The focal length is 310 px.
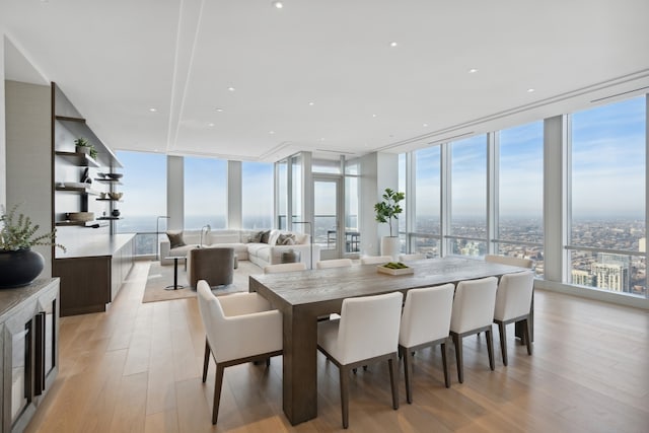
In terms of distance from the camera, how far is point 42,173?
3.48m

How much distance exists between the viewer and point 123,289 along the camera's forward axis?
5.11 meters

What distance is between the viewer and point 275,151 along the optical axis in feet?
26.2

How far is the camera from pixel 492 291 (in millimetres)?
2496

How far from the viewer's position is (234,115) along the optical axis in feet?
16.7

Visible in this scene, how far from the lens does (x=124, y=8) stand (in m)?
2.37

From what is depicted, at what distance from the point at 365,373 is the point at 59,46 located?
4092 mm

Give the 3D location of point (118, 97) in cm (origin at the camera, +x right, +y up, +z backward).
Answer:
(-286, 165, -425)

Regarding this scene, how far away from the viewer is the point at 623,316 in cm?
383

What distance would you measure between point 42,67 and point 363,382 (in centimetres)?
450

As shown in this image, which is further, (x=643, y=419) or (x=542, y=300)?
(x=542, y=300)

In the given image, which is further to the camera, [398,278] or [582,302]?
[582,302]

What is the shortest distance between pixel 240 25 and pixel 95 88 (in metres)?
2.55

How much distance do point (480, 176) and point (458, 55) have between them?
3973 mm

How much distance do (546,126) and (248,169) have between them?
746cm

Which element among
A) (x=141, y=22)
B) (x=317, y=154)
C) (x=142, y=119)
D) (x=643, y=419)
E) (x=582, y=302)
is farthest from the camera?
(x=317, y=154)

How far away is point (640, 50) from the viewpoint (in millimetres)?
3004

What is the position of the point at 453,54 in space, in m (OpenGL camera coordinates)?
(1.31, 1.65, -3.11)

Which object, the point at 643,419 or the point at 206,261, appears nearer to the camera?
the point at 643,419

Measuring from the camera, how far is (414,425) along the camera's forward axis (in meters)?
1.89

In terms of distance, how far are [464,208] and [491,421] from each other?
5554 millimetres

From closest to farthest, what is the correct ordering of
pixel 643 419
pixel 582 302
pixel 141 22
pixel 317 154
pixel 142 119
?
pixel 643 419, pixel 141 22, pixel 582 302, pixel 142 119, pixel 317 154

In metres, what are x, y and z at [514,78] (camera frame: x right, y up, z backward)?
(2.27, 1.65, -3.66)
